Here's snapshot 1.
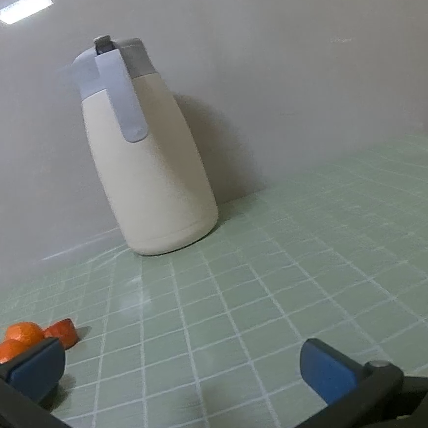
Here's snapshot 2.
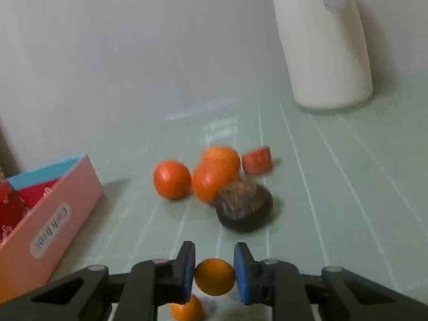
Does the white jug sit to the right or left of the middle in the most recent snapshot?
right
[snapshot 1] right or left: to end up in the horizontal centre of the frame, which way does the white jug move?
right
